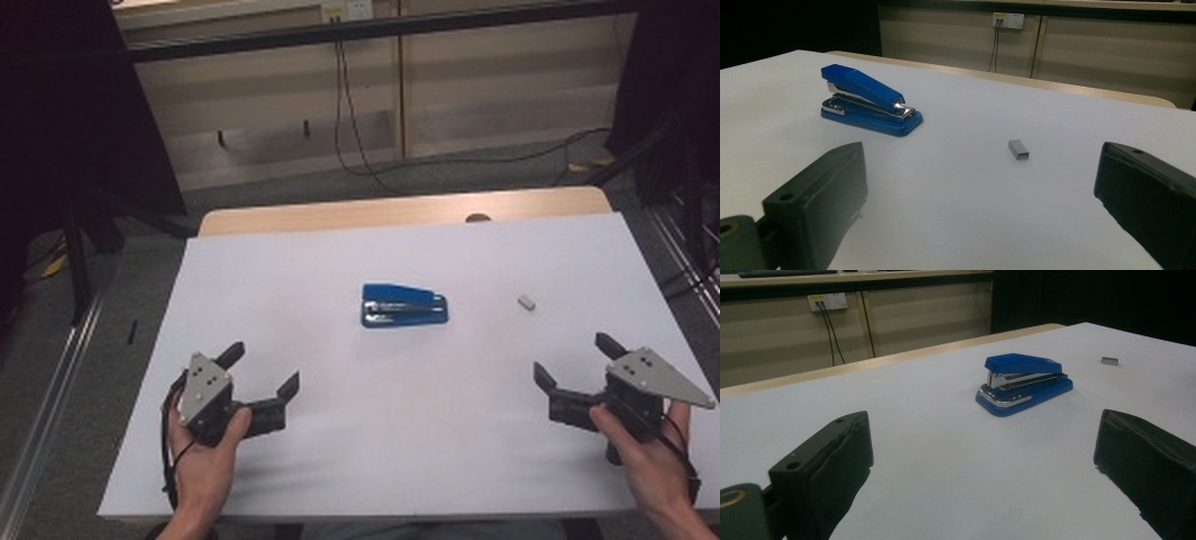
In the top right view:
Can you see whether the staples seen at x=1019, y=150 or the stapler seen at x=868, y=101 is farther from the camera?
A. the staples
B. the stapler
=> B.
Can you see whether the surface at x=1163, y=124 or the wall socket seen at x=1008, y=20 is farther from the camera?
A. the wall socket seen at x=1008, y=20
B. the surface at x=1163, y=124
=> A.
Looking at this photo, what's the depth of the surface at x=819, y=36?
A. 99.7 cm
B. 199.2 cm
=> A.
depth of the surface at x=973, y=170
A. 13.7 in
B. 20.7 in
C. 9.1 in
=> C.
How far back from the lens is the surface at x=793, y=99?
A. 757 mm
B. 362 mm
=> B.
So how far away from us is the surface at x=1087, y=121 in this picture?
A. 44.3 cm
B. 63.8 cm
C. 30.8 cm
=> C.
